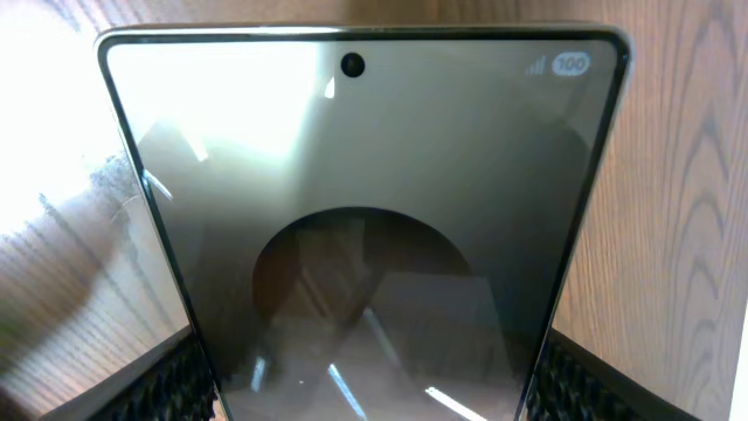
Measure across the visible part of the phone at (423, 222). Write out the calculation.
Actual span ≈ 8.0 cm
Edge pixels: (154, 224), (580, 221)
Apparent span = √((580 - 154)² + (224 - 221)²) = 426 px
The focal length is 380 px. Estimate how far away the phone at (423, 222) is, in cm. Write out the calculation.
Distance from the camera = focal length × actual span / apparent span = 380 × 8.0 / 426 = 7.1 cm
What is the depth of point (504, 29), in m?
0.06
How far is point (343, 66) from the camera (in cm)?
5.8
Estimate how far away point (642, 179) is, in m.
0.38
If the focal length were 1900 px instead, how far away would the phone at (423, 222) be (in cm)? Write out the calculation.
Distance from the camera = focal length × actual span / apparent span = 1900 × 8.0 / 426 = 35.7 cm
